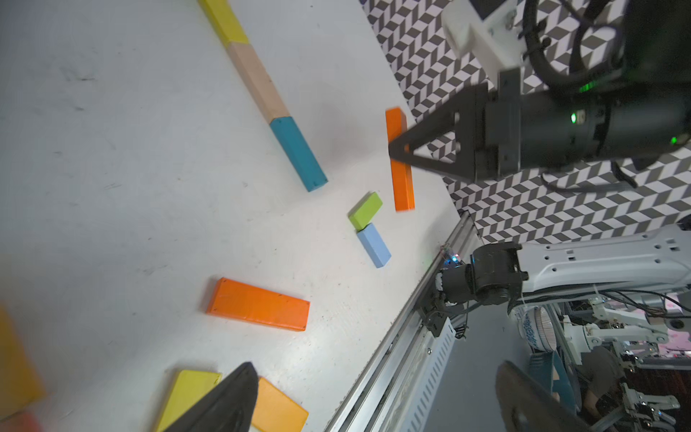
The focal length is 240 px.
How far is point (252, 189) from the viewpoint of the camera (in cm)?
26.6

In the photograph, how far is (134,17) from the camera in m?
0.230

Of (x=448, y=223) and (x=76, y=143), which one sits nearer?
(x=76, y=143)

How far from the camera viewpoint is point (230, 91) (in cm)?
28.1

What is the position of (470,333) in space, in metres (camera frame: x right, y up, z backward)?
(0.218, -0.201, -0.502)

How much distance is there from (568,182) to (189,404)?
0.743 meters

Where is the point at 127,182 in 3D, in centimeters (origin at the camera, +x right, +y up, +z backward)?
(-18.9, 3.6, -19.3)

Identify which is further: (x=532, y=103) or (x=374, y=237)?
(x=374, y=237)

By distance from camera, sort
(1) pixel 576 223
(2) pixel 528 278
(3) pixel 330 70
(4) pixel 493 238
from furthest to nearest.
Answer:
(4) pixel 493 238 → (1) pixel 576 223 → (3) pixel 330 70 → (2) pixel 528 278

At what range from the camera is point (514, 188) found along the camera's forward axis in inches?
24.68

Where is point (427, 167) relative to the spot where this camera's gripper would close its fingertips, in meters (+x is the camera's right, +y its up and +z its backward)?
(0.055, 0.101, -0.116)

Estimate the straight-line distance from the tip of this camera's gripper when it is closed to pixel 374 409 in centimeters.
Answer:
25.5

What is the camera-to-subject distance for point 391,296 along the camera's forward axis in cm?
38.2

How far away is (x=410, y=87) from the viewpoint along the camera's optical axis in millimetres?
657

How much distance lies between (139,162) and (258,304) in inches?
5.90

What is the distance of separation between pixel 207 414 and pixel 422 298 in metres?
0.393

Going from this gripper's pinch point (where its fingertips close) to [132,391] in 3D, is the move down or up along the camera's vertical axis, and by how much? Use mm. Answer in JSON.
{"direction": "down", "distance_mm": 52}

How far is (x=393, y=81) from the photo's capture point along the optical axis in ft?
2.024

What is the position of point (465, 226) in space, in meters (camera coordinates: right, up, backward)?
(0.280, 0.010, -0.672)

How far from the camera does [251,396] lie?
8.6 centimetres

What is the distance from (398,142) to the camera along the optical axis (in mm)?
224

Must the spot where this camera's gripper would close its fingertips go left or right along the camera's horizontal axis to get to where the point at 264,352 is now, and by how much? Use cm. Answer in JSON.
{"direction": "left", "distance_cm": 9.5}

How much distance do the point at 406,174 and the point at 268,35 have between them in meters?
0.301

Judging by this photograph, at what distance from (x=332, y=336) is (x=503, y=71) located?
28.3cm

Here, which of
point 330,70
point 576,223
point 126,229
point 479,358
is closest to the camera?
point 126,229

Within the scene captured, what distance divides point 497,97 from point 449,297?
335 mm

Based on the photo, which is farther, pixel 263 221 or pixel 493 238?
pixel 493 238
